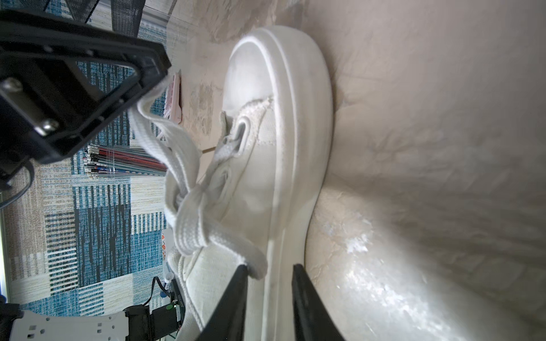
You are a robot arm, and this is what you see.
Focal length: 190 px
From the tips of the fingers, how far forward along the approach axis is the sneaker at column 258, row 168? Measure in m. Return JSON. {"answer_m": 0.039}
